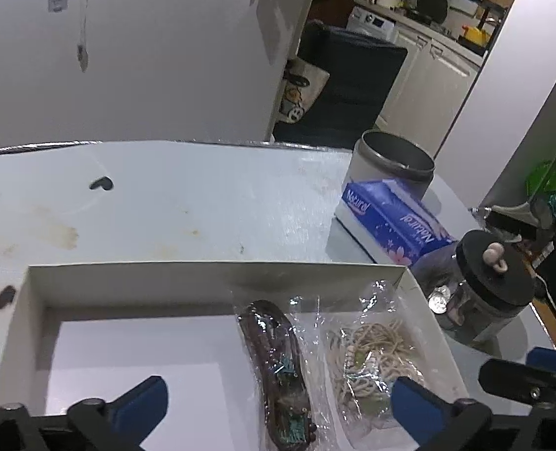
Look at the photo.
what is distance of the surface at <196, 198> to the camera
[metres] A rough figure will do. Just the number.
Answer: 0.40
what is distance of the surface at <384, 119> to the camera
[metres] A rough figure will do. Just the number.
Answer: 2.41
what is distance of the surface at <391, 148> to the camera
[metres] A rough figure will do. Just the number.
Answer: 0.51
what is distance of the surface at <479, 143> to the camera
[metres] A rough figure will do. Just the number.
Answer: 1.59
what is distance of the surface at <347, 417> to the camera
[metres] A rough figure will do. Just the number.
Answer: 0.24
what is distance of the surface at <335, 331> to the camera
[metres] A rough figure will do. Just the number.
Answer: 0.30
